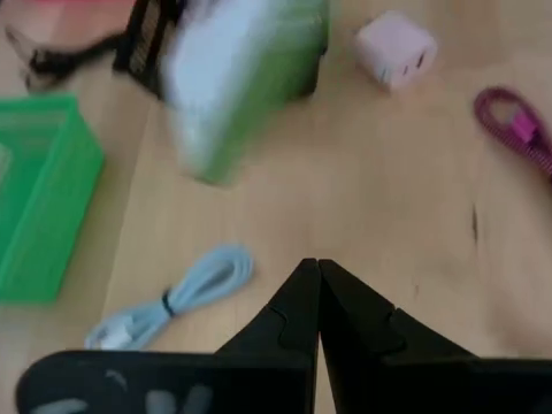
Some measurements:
Q: How much further from the camera does the surface at column 428, row 139 appear to be than the surface at column 354, row 312?
A: My estimate is 18.1 cm.
Q: Looking at this photo, what's the depth of the surface at column 389, row 313?
A: 7.1 cm, roughly.
Q: What's the distance from my viewpoint to the surface at column 354, row 231?
A: 23.4 cm.
